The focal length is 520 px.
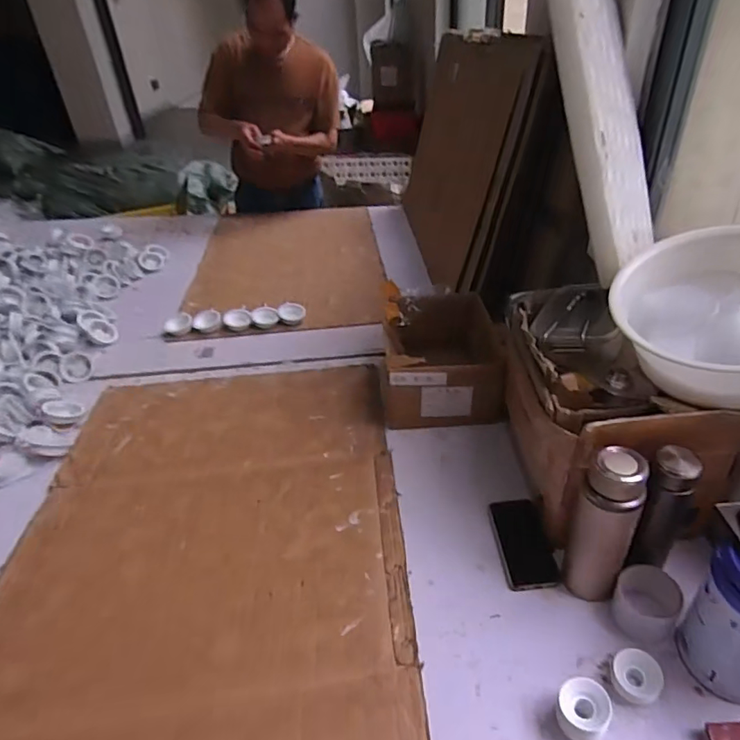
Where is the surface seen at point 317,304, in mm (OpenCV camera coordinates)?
(-136, -183, 1523)

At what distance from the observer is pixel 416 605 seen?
2.386ft

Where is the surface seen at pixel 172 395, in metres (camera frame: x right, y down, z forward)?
(-0.416, 0.058, 1.183)

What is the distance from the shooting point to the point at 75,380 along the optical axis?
1240 millimetres

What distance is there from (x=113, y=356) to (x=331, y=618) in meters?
0.910

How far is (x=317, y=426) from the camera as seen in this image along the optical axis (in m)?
1.073

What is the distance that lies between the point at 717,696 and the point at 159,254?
1.858 metres

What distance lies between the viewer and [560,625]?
676mm

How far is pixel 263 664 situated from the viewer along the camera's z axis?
2.227 ft

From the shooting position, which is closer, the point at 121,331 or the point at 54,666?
the point at 54,666

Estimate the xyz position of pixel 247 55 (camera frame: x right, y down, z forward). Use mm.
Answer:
(-402, -1077, 1910)

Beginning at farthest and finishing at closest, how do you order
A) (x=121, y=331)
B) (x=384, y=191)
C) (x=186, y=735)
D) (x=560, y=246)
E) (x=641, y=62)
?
1. (x=384, y=191)
2. (x=121, y=331)
3. (x=560, y=246)
4. (x=641, y=62)
5. (x=186, y=735)

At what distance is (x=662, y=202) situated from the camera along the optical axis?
100.8 cm

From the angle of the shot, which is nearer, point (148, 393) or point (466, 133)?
point (148, 393)

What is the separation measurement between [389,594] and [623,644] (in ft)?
1.059

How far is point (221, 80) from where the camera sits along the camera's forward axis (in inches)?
78.91

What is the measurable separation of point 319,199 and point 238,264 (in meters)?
0.651

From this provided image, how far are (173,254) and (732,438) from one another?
171.9 centimetres

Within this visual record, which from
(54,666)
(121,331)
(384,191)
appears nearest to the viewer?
(54,666)

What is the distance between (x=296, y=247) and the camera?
1.908 metres

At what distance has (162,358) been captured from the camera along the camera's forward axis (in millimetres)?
1341

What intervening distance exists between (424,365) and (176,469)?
1.596 ft

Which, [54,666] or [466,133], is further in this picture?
[466,133]
